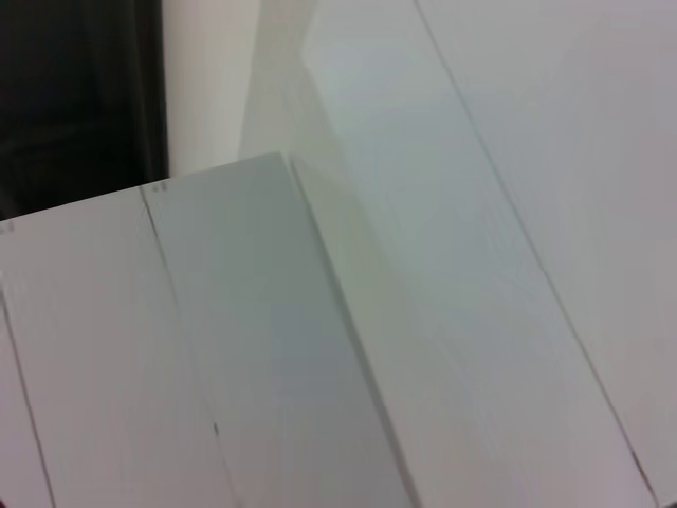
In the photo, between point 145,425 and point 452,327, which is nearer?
point 452,327

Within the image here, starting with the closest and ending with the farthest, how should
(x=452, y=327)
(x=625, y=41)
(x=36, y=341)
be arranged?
(x=625, y=41)
(x=452, y=327)
(x=36, y=341)

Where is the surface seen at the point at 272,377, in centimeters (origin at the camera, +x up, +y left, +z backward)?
(-29.1, 17.6, -153.5)

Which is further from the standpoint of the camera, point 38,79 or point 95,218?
point 38,79

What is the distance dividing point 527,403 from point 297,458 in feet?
2.799

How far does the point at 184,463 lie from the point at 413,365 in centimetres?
66.7

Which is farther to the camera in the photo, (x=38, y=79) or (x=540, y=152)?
(x=38, y=79)

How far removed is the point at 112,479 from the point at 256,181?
76.3 centimetres

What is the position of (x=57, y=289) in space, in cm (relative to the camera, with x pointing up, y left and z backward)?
(-7.7, 66.1, -148.1)

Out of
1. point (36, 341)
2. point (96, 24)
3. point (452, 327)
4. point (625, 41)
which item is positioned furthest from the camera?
point (96, 24)

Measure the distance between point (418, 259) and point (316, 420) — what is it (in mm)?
710

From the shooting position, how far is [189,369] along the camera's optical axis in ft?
4.950

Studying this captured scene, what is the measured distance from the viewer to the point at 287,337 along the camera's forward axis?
1547 millimetres

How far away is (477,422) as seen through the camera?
0.957 metres

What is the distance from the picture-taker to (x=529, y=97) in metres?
0.624

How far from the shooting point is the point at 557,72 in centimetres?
57.9

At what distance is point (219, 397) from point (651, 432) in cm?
108.8

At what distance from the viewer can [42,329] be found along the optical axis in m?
1.462

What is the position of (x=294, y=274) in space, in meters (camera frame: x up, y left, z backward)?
(-0.046, 0.125, -1.562)

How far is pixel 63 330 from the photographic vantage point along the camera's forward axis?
4.825 feet

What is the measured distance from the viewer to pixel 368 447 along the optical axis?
154.5 cm

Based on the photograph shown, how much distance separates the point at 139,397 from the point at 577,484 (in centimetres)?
104.1

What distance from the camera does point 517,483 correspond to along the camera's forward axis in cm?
89.7
